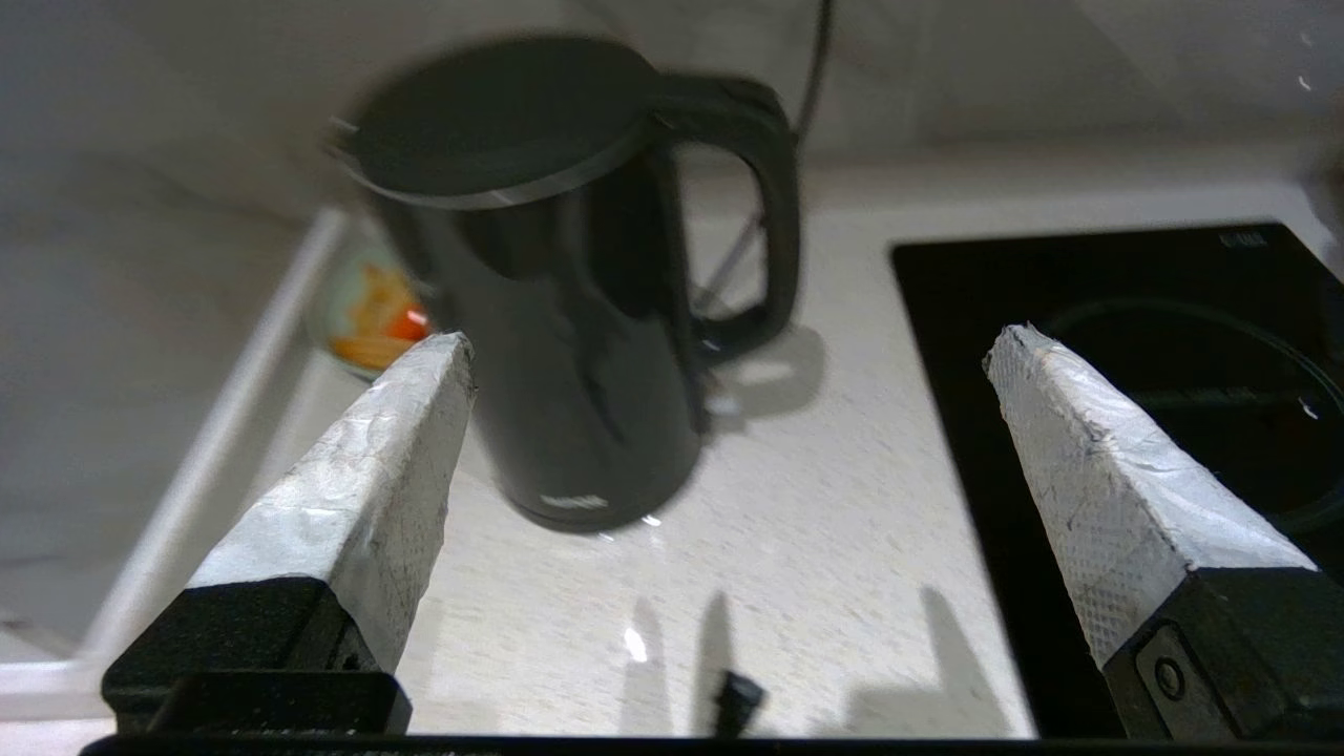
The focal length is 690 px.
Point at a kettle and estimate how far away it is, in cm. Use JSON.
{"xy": [506, 148], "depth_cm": 25.9}
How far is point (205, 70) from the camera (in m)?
0.459
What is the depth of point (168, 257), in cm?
42.1
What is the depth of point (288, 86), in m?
0.534
